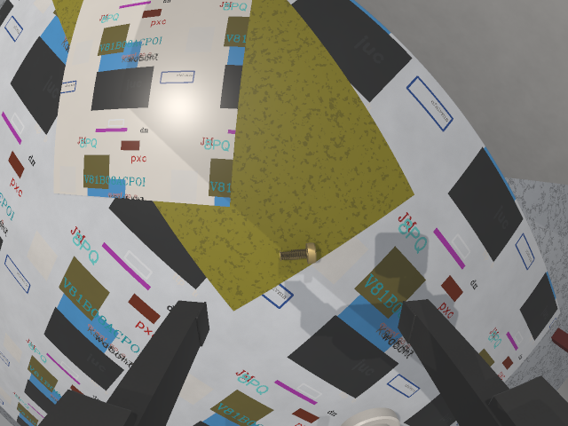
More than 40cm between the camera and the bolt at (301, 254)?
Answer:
No.
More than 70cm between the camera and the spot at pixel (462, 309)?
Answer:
No.
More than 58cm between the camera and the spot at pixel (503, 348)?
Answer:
No.
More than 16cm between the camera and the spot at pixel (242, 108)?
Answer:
Yes.
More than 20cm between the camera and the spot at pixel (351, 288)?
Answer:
Yes.
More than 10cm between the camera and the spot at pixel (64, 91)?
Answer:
Yes.
